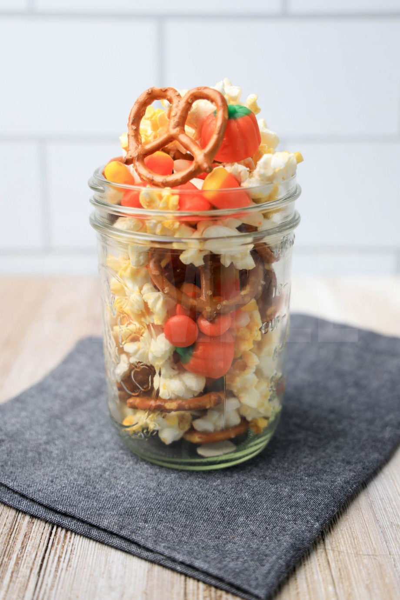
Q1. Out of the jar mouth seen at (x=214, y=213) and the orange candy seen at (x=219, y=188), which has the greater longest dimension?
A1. the jar mouth

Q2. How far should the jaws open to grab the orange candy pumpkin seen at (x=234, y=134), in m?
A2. 0.024 m

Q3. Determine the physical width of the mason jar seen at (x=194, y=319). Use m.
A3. 0.078 m

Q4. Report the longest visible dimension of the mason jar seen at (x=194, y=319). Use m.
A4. 0.118 m

